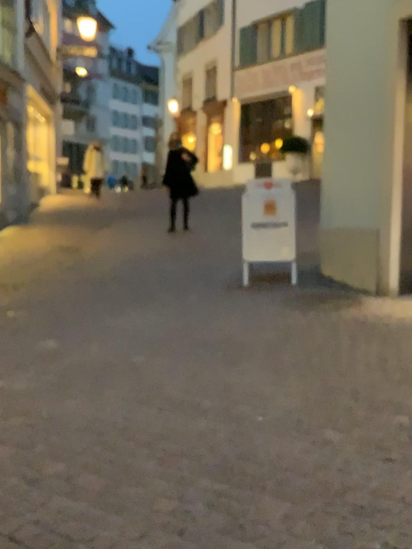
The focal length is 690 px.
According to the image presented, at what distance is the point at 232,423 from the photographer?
133 inches

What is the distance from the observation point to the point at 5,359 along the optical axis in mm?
4658

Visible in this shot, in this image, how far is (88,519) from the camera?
2561 millimetres

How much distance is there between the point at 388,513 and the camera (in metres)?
2.46

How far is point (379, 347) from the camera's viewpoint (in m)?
4.55

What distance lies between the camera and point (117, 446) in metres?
3.21

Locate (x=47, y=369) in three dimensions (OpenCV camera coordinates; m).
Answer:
(-1.02, 0.61, 4.44)

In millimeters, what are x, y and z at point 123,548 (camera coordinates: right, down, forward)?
(-277, 920, 2345)

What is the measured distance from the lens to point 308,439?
10.3 ft

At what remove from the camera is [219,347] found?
466 cm

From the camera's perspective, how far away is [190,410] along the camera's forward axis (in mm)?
3592

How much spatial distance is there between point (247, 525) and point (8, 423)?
164cm

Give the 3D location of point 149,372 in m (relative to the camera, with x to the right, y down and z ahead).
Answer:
(-0.35, 0.60, 4.26)
